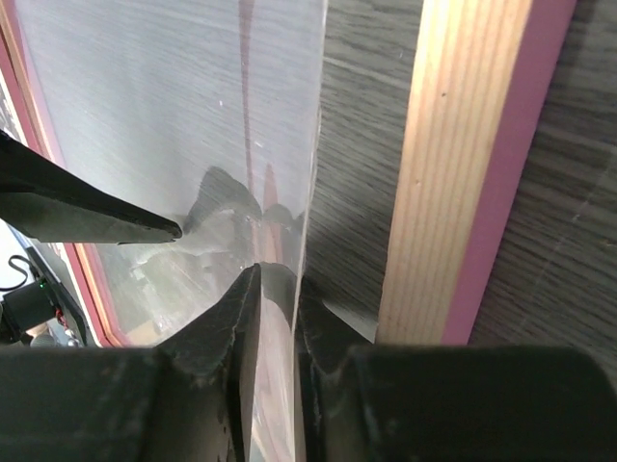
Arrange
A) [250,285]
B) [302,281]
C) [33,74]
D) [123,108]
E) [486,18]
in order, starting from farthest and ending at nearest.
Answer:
[33,74]
[123,108]
[302,281]
[250,285]
[486,18]

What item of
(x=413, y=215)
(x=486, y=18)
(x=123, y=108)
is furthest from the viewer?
(x=123, y=108)

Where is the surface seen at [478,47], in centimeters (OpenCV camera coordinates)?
(2.9, -3.2, 7.3)

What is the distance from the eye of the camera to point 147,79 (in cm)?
16.9

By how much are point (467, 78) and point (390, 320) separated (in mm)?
62

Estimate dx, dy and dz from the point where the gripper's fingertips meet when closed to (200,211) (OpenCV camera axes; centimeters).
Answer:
(-3.6, -2.6, 3.4)

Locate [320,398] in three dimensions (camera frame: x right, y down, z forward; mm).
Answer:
(2, 26, 64)

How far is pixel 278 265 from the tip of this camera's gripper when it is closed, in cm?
0.8

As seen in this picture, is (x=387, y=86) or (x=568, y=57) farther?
(x=387, y=86)

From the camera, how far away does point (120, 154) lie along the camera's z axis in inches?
8.74

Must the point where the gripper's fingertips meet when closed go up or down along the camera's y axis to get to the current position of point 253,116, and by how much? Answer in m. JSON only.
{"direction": "up", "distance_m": 0.054}

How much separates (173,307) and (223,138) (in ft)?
0.481

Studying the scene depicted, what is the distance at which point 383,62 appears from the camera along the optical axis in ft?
0.312

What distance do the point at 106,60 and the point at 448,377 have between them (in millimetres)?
211

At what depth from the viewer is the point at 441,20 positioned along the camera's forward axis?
75 millimetres

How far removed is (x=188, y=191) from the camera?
0.601 feet

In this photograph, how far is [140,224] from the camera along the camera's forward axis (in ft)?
0.602

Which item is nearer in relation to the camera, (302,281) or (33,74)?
(302,281)

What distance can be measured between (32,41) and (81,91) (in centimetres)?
6.8

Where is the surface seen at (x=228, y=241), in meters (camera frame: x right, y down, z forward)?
(-0.034, 0.004, 0.175)

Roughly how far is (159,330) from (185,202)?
14.9 centimetres

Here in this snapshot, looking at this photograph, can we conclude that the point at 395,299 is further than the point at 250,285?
No

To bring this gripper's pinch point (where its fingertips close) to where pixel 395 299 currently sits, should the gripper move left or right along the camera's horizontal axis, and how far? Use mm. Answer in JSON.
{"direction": "right", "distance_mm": 35}

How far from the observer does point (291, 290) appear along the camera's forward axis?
155mm

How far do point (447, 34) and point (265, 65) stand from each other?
6.0 centimetres

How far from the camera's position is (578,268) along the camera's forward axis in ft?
0.275

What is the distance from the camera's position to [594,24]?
0.068 metres
